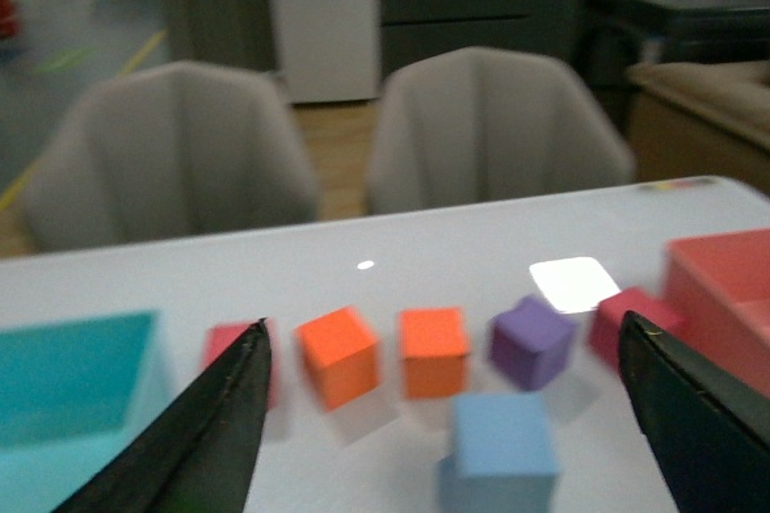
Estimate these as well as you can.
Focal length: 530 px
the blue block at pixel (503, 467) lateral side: right
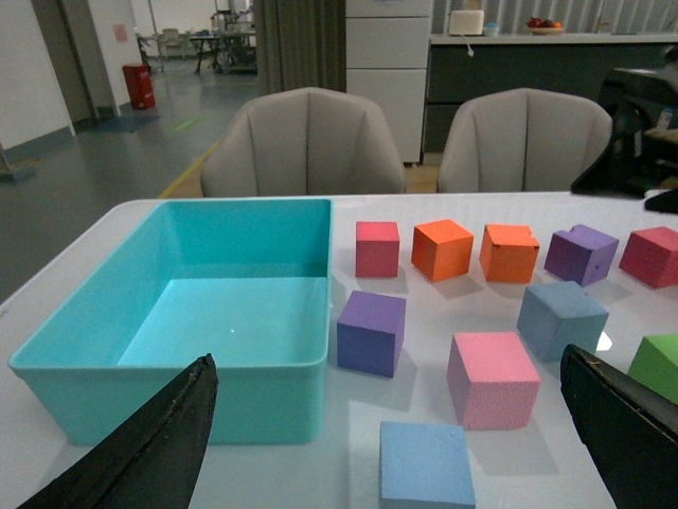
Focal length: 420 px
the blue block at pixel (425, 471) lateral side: right
